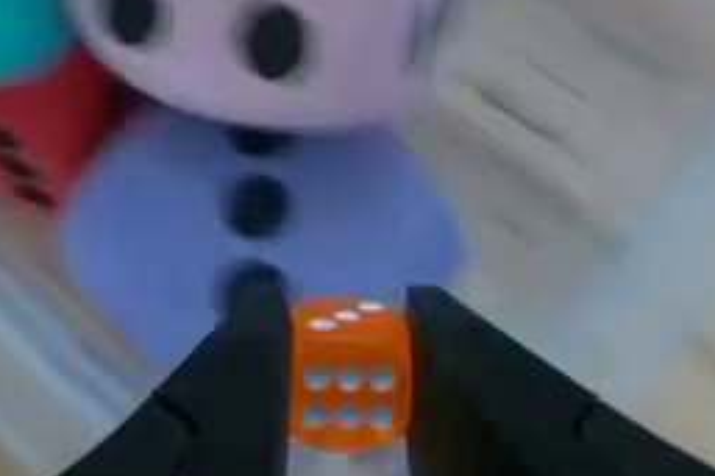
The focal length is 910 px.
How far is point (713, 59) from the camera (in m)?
0.321
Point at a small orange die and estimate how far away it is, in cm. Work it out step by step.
Location: (346, 371)
Endpoints: (350, 299), (350, 452)
Apparent span = 452 − 299 = 153 px
Actual span ≈ 1.7 cm
Distance = focal length × actual span ÷ apparent span = 910 × 1.7 ÷ 153 = 10.1 cm
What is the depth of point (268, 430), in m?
0.071
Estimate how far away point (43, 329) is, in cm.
29.1
